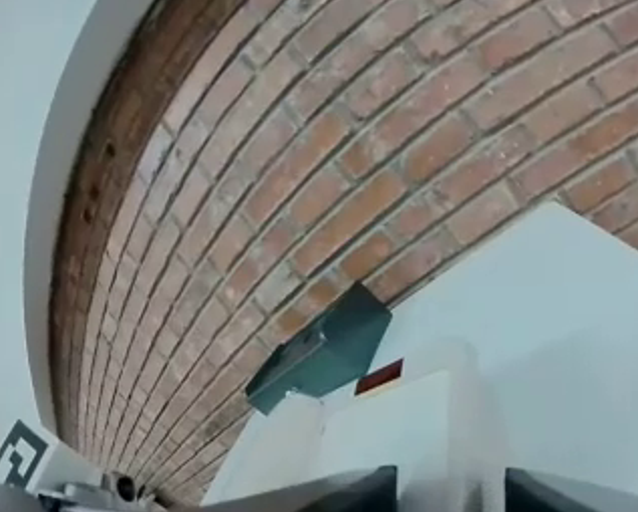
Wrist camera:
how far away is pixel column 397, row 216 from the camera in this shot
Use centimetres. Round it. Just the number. 47
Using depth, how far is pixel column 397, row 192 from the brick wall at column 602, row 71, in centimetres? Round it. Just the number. 35
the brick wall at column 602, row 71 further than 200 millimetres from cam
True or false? True
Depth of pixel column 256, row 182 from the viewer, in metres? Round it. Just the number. 0.54
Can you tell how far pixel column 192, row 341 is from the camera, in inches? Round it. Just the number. 29
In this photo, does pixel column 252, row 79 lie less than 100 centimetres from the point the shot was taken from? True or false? True
